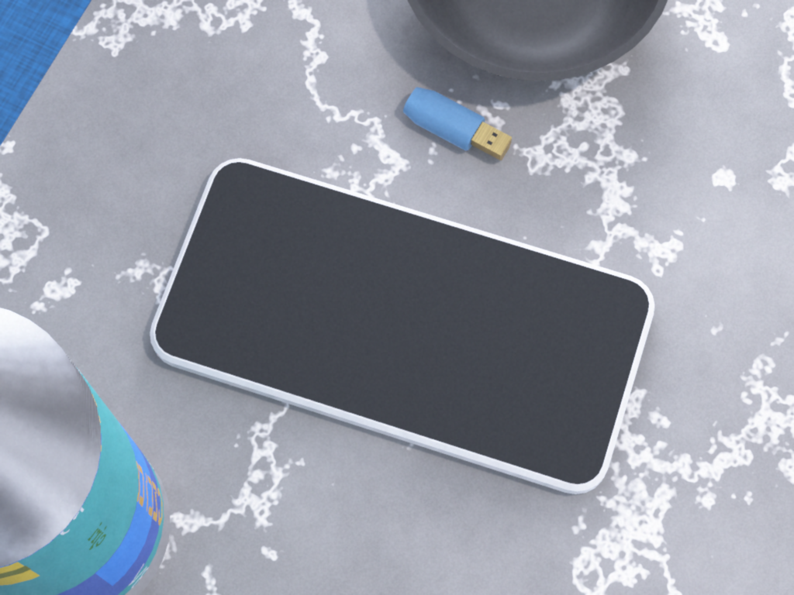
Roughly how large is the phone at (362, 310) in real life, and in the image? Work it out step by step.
True span ≈ 15.9 cm
Endpoints: (179, 253), (629, 394)
Span in pixels = sqrt((629 - 179)^2 + (394 - 253)^2) = 472 px
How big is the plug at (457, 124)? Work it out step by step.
True span ≈ 3.9 cm
Endpoints: (408, 98), (506, 151)
Span in pixels = sqrt((506 - 408)^2 + (151 - 98)^2) = 111 px
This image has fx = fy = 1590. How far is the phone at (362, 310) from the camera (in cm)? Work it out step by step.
Depth = focal length * true span / span in pixels = 1590 * 15.9 / 472 = 53.6 cm
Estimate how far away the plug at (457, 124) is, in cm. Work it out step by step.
Depth = focal length * true span / span in pixels = 1590 * 3.9 / 111 = 55.9 cm
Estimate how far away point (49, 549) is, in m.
0.402
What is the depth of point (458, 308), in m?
0.534
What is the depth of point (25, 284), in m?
0.546
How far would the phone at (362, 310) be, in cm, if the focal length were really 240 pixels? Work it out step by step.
Depth = focal length * true span / span in pixels = 240 * 15.9 / 472 = 8.1 cm
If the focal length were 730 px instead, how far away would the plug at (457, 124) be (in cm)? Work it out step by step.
Depth = focal length * true span / span in pixels = 730 * 3.9 / 111 = 25.6 cm
